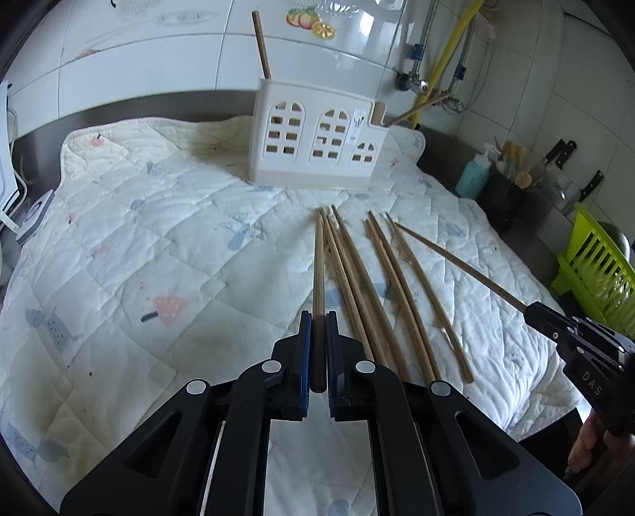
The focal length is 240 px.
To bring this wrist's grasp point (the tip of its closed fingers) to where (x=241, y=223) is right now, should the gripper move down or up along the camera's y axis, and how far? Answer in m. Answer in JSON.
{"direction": "up", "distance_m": 0.069}

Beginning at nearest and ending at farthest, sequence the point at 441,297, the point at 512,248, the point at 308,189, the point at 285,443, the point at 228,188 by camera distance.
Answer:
the point at 285,443 < the point at 441,297 < the point at 228,188 < the point at 308,189 < the point at 512,248

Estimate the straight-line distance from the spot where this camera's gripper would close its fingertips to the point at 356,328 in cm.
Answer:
5.9

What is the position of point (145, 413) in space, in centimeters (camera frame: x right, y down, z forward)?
(-10.4, 9.3, 9.4)

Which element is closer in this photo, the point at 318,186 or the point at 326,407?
the point at 326,407

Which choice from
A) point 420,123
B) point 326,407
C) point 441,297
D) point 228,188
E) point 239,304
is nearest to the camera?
point 326,407

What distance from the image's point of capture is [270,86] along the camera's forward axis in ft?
0.737

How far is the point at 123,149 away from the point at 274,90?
27.8cm

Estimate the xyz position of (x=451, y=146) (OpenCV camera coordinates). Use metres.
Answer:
(0.382, -0.319, 0.584)

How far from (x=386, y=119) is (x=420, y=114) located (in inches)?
5.10

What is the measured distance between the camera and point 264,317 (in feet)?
0.561

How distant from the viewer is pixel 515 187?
0.403 metres

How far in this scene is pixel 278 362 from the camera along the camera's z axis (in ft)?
0.263

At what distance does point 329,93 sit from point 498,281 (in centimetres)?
33.3

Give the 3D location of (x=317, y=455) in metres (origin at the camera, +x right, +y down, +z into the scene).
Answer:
(-0.002, 0.114, 0.107)

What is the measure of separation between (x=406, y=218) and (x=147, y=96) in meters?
0.464

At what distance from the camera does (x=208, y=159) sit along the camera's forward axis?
34.2 cm

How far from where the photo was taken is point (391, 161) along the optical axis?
1.712ft

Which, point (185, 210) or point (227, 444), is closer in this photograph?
point (227, 444)

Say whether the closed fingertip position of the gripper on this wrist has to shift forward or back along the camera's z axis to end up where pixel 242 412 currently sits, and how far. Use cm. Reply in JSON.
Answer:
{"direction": "back", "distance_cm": 7.5}

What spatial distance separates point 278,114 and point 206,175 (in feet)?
0.434

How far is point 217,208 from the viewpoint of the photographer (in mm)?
252

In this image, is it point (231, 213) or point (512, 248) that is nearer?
point (231, 213)

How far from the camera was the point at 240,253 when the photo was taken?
212 mm

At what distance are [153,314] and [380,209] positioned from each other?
30.0cm

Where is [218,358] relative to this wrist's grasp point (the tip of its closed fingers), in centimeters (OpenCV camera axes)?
(-6.6, 3.1, 0.8)

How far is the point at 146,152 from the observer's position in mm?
301
